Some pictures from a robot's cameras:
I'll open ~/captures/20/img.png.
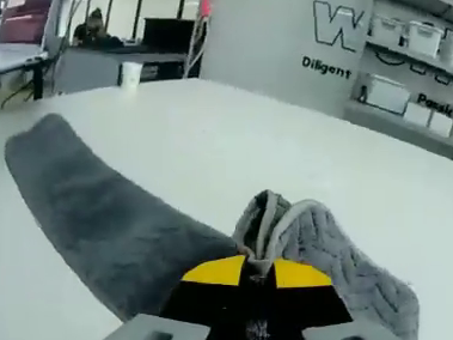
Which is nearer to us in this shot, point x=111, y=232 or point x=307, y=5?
point x=111, y=232

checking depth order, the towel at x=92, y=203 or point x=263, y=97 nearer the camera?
the towel at x=92, y=203

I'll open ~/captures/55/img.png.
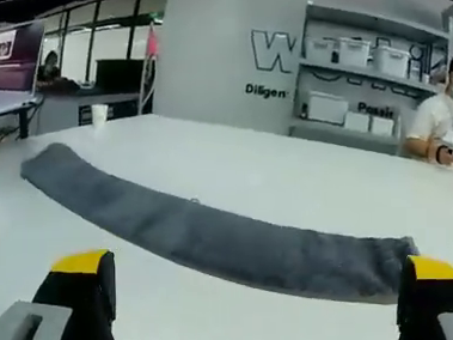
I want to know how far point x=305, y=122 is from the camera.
2181 millimeters

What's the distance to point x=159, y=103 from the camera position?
3107 millimeters

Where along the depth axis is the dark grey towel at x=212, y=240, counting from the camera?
320 millimeters

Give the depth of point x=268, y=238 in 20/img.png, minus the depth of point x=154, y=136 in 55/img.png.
-738 millimeters

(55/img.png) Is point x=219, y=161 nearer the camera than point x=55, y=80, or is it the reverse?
point x=219, y=161

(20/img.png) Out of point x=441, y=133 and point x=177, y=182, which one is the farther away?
point x=441, y=133

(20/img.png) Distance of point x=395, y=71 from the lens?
1944 millimeters

